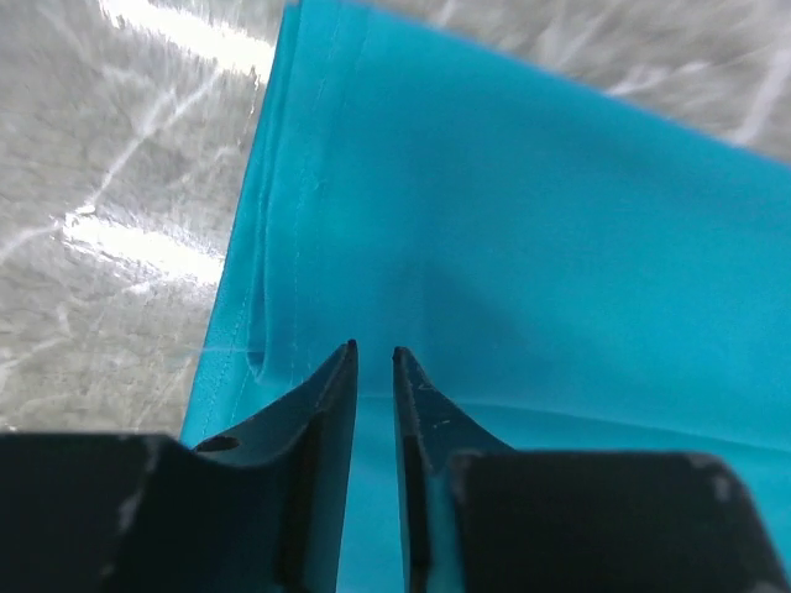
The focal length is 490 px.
**Question for the scene: gripper goes 70 millimetres ahead in its facing direction — is the teal cloth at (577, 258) still beyond it? True or false?**
False

**How far apart sideways are the gripper tips and the teal cloth, and in what direction (millimetres)? Leave out the unit. Count right as positive.**
+74

